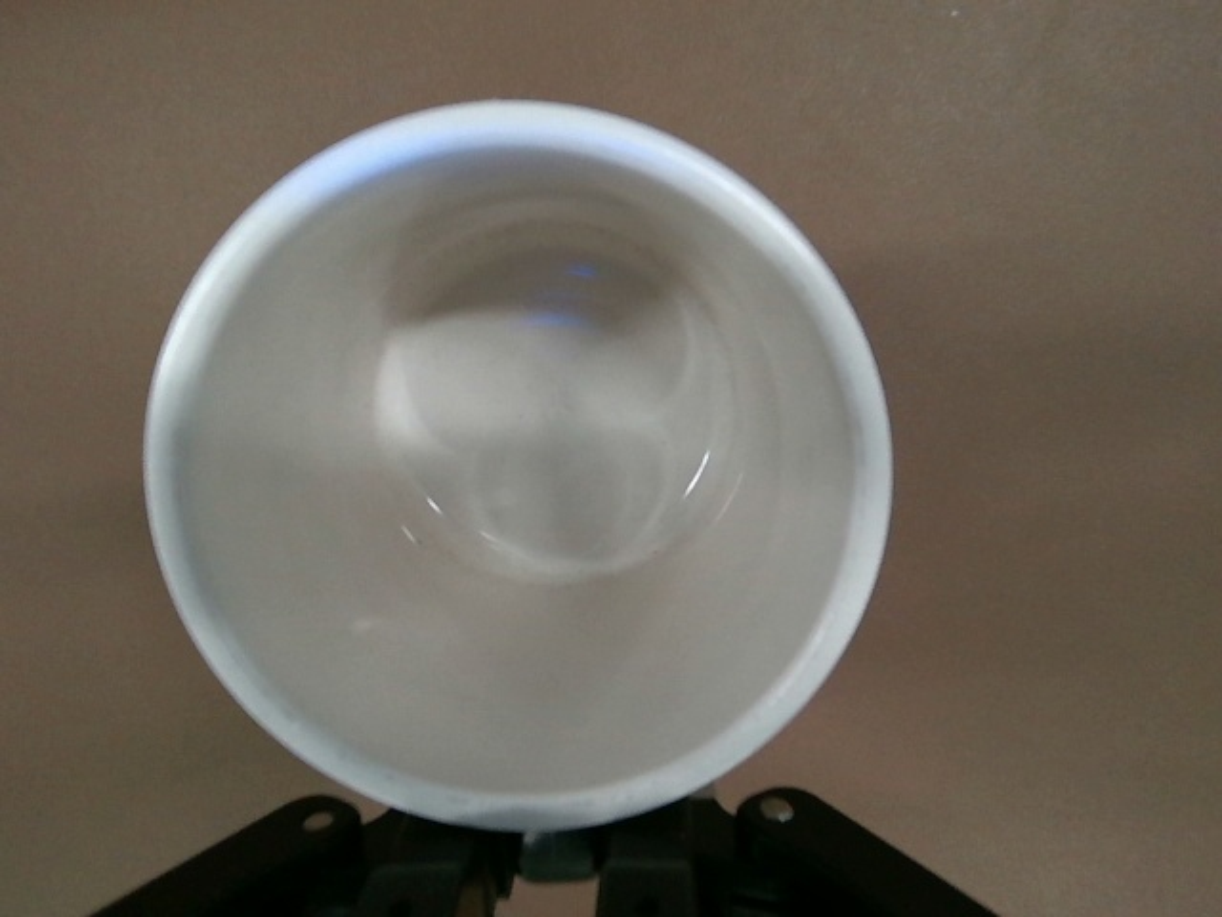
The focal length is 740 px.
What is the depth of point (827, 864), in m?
0.10
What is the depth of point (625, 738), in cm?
11.5
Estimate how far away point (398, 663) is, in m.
0.13
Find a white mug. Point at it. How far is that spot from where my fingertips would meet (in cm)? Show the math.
Where the fingertips would meet: pixel (566, 730), depth: about 16.4 cm
White mug: pixel (520, 444), depth: about 17.3 cm
Ahead = object depth - fingertip depth = 17.3 - 16.4 = 0.9 cm
Right of the fingertips: about -1.1 cm
Down from the fingertips: about -6.4 cm
Straight-line distance = sqrt(ahead^2 + right^2 + down^2) = sqrt(0.9^2 + (-1.1)^2 + (-6.4)^2) = 6.6 cm
